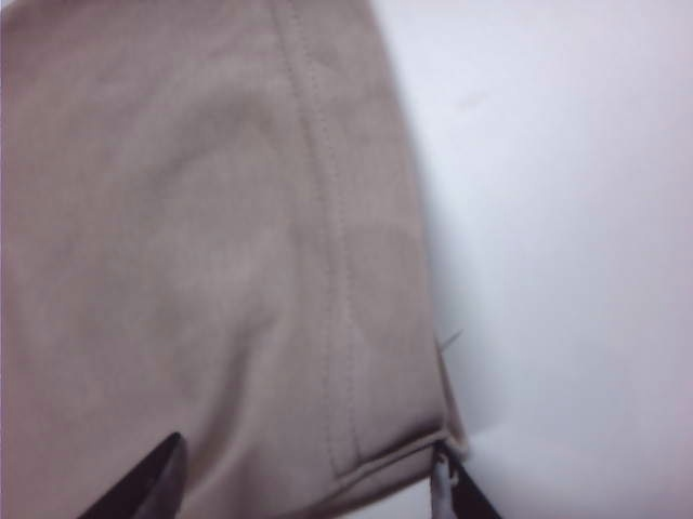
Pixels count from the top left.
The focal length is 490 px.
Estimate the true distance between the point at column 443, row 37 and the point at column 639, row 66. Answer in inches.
approx. 1.8 in

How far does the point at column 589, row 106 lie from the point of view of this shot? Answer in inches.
approx. 4.4 in

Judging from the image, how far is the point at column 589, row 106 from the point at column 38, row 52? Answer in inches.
approx. 6.7 in

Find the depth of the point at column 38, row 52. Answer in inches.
approx. 6.5 in

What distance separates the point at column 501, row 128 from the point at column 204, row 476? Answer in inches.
approx. 4.5 in

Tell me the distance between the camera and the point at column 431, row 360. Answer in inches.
approx. 4.6 in

